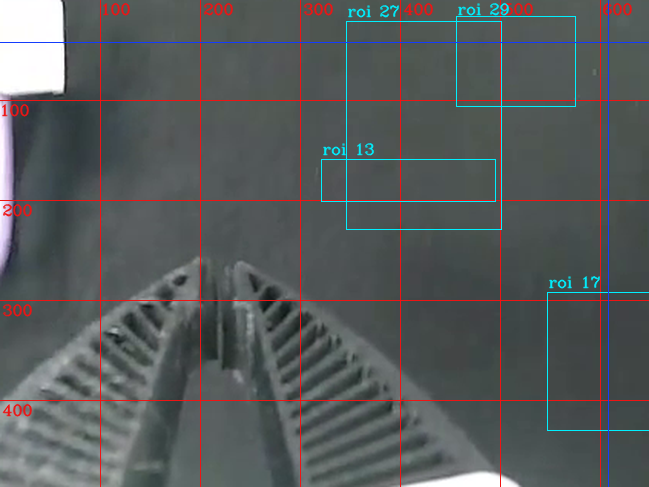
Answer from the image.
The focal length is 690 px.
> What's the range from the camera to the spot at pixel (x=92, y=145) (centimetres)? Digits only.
21.1
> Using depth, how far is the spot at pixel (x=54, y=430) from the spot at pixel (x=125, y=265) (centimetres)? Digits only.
11.7
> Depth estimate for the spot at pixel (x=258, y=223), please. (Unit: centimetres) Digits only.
21.0
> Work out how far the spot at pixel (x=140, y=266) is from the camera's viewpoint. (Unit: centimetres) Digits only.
20.5
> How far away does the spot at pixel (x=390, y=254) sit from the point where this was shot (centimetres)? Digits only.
21.2
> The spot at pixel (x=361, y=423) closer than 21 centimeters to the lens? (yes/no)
yes
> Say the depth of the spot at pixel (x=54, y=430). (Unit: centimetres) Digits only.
9.1
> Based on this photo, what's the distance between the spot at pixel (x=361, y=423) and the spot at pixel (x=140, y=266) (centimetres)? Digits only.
12.4
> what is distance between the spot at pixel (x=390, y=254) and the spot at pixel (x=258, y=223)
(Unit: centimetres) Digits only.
4.1
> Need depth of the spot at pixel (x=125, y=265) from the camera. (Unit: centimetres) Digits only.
20.4
